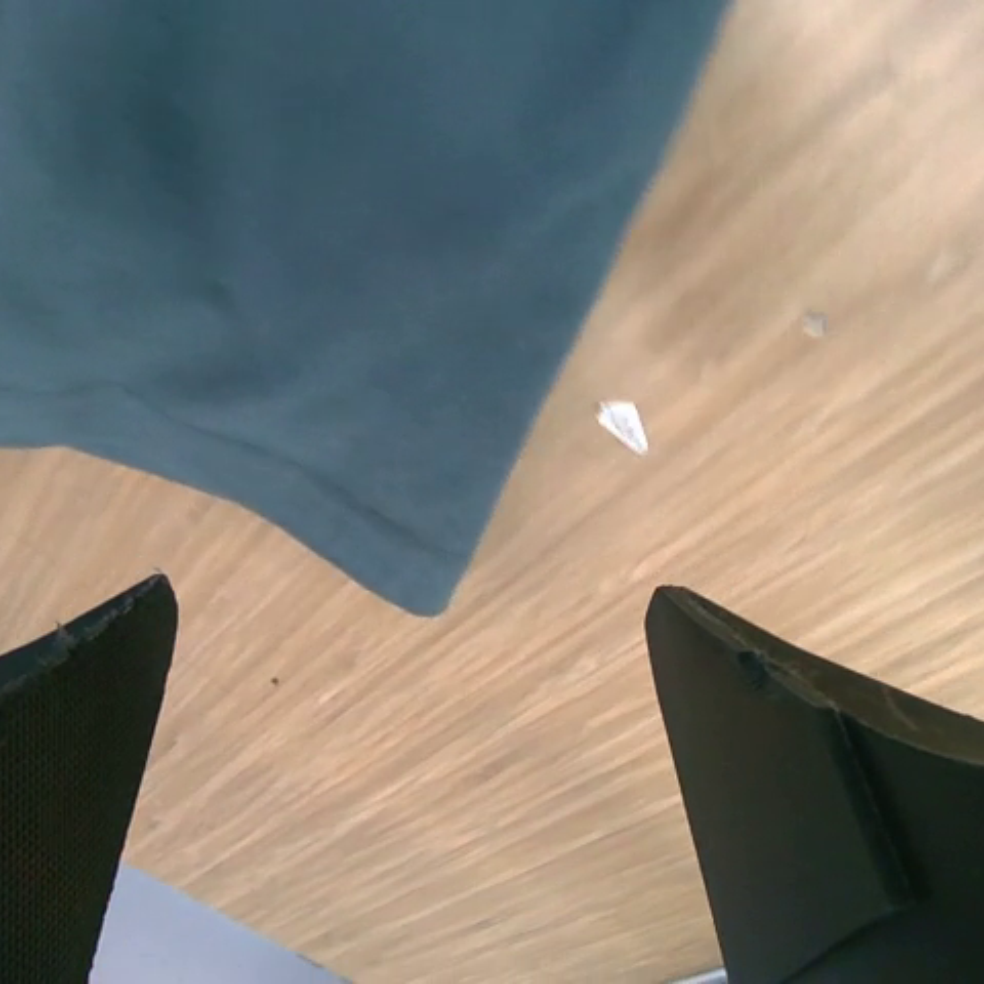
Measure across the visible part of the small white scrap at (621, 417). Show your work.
Actual size ≈ 1.5 cm
Edges: (602, 401), (647, 440)
Size in pixels = √((647 − 602)² + (440 − 401)²) = 60 px
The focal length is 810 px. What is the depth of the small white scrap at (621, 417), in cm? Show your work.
Distance from the camera = focal length × actual size ÷ size in pixels = 810 × 1.5 ÷ 60 = 20.2 cm
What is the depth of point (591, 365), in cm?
18.8
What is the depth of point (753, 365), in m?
0.180
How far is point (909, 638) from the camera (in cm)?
21.7
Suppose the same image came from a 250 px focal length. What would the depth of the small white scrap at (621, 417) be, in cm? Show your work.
Distance from the camera = focal length × actual size ÷ size in pixels = 250 × 1.5 ÷ 60 = 6.2 cm
